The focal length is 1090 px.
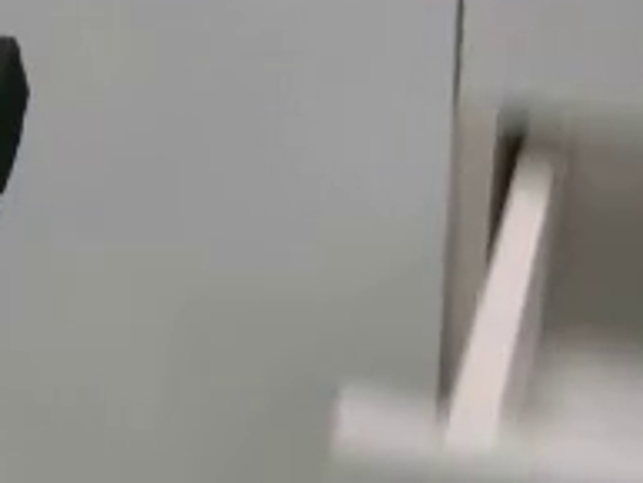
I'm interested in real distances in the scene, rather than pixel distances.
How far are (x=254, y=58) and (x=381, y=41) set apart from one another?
0.067m

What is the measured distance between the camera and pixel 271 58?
1.758 ft

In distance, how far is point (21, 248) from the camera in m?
0.651

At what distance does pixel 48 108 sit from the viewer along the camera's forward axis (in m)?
0.592

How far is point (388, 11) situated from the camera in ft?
1.657

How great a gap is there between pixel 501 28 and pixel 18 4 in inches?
9.93

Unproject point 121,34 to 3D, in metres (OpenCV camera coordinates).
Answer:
(-0.104, -0.106, 0.554)

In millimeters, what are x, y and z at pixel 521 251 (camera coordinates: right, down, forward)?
(93, 5, 510)

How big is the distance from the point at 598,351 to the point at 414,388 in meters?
0.104

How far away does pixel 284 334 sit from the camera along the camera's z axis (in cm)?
62.6

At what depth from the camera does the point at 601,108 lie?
501 millimetres

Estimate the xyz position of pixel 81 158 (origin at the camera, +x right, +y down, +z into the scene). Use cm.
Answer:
(-13.4, -4.6, 60.4)

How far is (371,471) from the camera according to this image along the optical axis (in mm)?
427

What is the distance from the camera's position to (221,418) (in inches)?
26.50

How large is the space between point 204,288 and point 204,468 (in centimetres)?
13.7

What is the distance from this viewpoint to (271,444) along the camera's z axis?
2.205 feet

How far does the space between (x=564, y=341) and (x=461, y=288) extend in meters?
0.079

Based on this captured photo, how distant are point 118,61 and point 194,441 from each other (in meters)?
0.252
